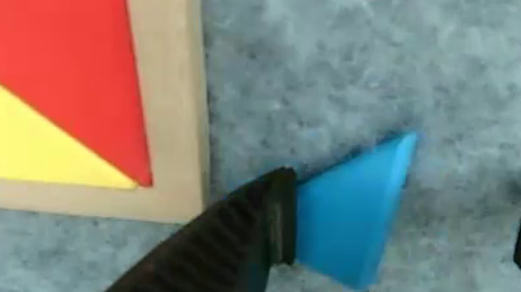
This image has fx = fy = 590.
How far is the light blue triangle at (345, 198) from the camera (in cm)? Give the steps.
Actual span: about 1.9 cm
Opposite edges: (299, 185), (394, 213)
Span in the image = sqrt((394 - 299)^2 + (213 - 185)^2) = 99 px
Distance from the camera = focal length * actual span / span in the image = 590 * 1.9 / 99 = 11.3 cm
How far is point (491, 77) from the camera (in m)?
0.11
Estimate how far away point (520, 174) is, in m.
0.12
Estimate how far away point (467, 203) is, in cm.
12.4
